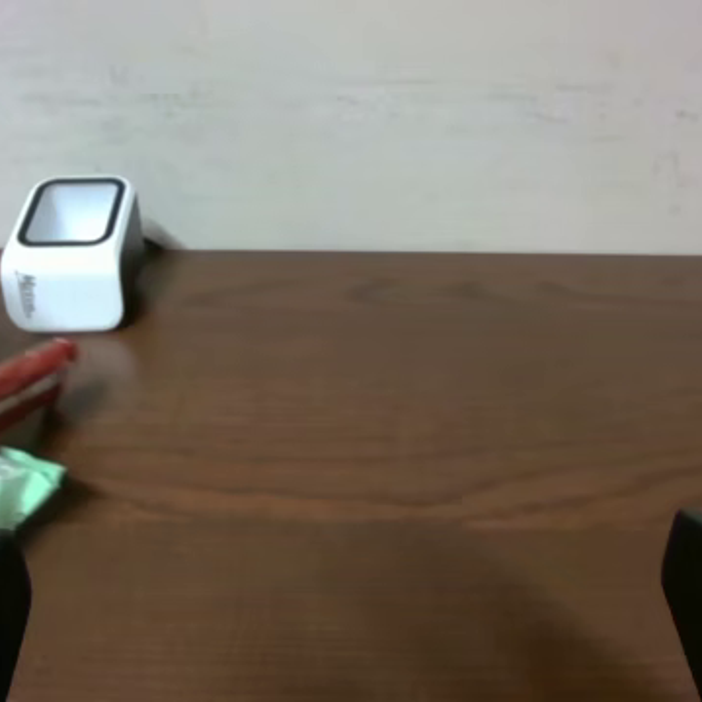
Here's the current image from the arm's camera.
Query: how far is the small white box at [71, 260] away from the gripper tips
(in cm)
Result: 41.6 cm
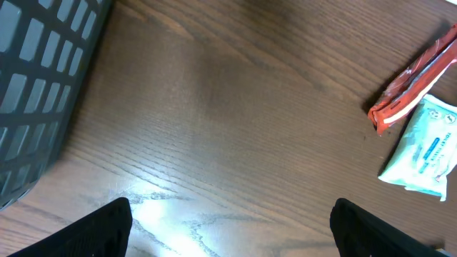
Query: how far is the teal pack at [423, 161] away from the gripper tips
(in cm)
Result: 31.0 cm
